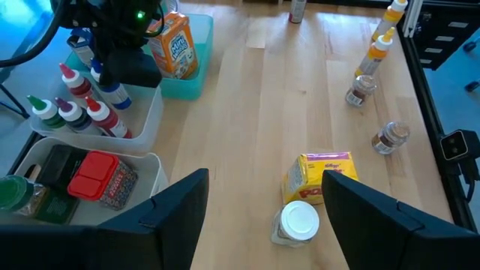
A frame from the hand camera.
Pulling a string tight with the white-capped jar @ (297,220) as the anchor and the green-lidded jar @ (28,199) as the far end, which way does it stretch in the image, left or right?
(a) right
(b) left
b
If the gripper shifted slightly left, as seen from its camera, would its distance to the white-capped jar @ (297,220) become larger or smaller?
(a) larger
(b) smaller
a
